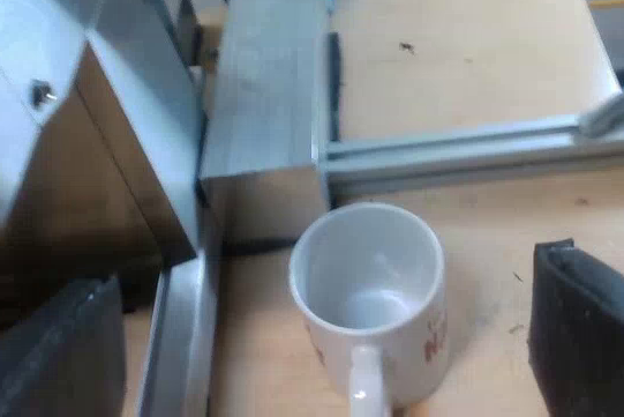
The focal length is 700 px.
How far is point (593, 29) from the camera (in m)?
0.597
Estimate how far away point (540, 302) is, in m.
0.104
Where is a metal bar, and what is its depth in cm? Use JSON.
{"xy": [269, 82], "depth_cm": 50.5}
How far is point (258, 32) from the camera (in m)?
0.548
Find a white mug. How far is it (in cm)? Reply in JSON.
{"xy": [367, 292], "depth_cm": 43.5}
